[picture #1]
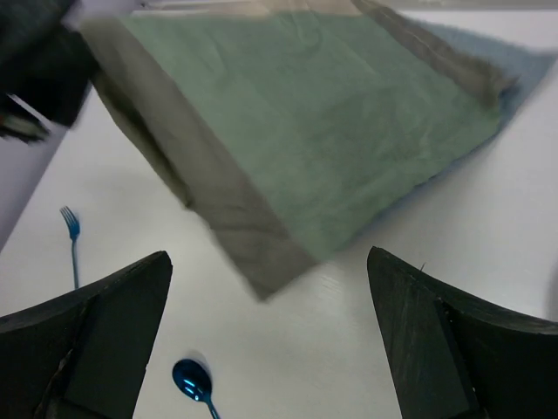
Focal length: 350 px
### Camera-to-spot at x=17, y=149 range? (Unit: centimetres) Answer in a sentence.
That's 64.5 cm.

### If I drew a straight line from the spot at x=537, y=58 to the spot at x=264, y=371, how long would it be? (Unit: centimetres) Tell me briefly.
~45.0 cm

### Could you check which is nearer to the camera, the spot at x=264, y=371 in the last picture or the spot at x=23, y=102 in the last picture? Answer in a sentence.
The spot at x=23, y=102 in the last picture is the nearer one.

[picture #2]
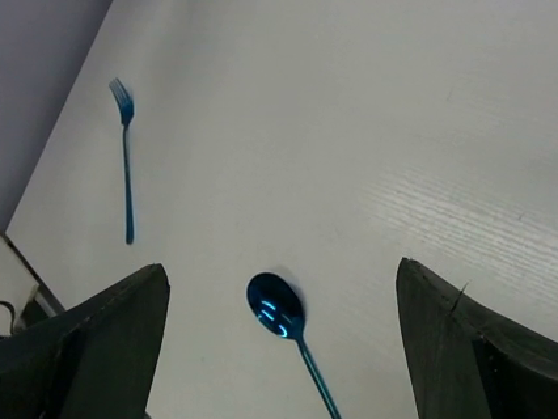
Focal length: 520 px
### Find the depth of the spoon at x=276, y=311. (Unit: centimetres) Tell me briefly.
38.0 cm, roughly.

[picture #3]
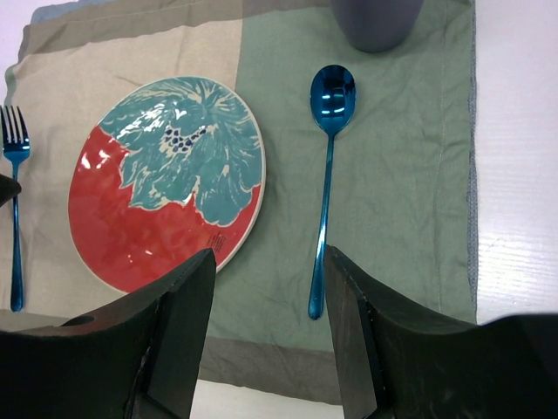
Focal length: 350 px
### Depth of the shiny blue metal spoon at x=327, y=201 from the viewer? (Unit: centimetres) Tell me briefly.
28.1 cm.

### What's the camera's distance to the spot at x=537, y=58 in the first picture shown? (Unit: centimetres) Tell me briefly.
36.9 cm, roughly.

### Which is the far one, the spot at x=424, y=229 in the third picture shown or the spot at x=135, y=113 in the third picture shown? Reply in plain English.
Looks like the spot at x=135, y=113 in the third picture shown.

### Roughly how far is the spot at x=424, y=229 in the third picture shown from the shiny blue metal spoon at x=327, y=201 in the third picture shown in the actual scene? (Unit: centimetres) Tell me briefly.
Around 7.7 cm.

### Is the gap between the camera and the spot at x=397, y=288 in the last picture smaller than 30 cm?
Yes

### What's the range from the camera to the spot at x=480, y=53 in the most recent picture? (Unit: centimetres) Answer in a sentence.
I'd estimate 27.4 cm.

